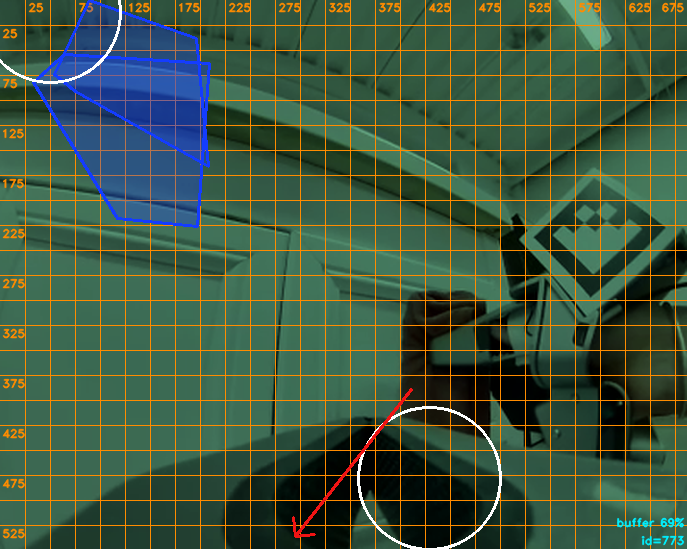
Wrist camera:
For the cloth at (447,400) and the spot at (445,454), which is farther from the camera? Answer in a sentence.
I think the cloth at (447,400).

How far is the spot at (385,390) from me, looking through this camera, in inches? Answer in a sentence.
I'd say 8.8 inches.

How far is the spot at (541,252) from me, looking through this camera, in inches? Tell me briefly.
About 4.6 inches.

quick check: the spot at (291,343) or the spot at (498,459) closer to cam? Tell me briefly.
Looks like the spot at (498,459).

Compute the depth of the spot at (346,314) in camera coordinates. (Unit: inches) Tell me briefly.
Around 9.2 inches.

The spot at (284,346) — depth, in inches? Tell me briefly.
Somewhere near 7.8 inches.

